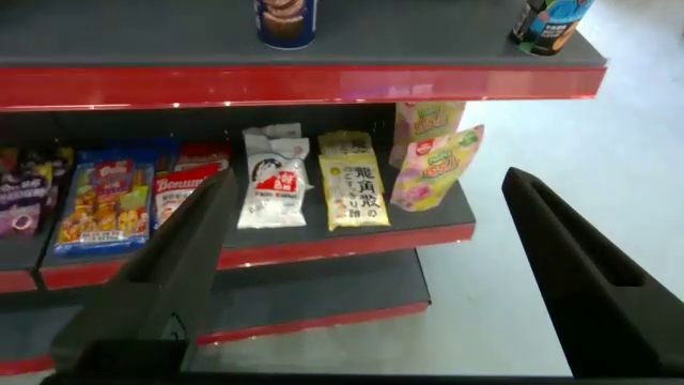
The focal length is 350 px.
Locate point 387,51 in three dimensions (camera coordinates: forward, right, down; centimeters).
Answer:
(39.2, 5.3, -16.2)

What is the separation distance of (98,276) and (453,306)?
1.040 meters

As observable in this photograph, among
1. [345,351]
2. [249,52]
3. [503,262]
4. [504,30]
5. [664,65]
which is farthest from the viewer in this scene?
[664,65]

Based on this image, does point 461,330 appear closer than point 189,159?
No

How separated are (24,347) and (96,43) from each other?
0.996 metres

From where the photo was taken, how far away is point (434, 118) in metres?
0.763

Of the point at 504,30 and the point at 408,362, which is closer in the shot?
the point at 504,30

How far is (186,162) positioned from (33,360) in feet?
2.322

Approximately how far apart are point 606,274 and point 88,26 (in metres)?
0.495

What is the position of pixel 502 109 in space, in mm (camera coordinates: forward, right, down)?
(1756, 824, -434)

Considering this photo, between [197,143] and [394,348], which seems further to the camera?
[394,348]

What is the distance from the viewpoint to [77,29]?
0.374 m

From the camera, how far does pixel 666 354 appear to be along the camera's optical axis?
0.063 m

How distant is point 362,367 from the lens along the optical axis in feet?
3.427

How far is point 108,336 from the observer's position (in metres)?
0.062

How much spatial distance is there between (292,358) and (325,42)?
3.009ft

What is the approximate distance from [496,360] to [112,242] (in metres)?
1.141

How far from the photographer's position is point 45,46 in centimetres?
35.1

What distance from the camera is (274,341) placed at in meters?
1.044

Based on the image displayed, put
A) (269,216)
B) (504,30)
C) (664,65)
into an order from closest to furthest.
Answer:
(504,30) < (269,216) < (664,65)

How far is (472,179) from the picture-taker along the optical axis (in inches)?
59.77

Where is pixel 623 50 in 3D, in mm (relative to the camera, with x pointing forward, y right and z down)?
(2213, 1815, -929)

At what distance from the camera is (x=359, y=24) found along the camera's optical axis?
424mm
